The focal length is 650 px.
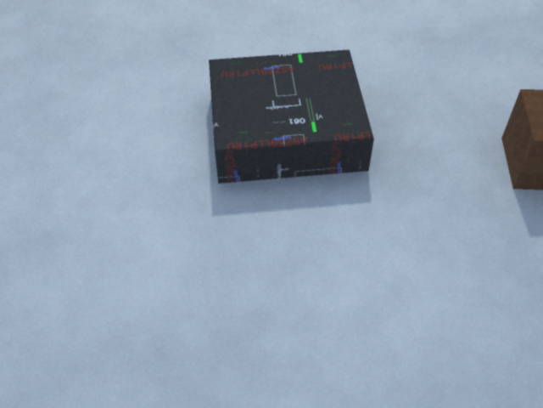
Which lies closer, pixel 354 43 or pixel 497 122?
pixel 497 122

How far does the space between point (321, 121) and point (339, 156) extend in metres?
0.022

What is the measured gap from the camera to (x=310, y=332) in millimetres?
307

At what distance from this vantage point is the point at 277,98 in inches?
14.45

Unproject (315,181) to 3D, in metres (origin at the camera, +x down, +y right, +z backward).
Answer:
(-0.013, 0.024, -0.365)

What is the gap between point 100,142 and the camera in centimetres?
38.5

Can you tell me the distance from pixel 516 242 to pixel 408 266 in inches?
2.34

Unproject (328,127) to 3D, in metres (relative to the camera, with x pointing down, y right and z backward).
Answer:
(-0.042, 0.031, -0.353)

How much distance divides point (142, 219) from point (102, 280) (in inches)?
1.60

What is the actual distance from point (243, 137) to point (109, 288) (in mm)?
104

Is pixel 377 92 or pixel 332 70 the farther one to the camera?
pixel 377 92

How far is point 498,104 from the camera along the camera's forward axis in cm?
40.2

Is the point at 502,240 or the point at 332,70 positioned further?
the point at 332,70

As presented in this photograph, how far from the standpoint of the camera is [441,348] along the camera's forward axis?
302 mm

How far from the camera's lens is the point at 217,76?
0.379m

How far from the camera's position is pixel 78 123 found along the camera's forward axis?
395 mm

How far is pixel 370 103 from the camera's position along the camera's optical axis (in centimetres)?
40.4
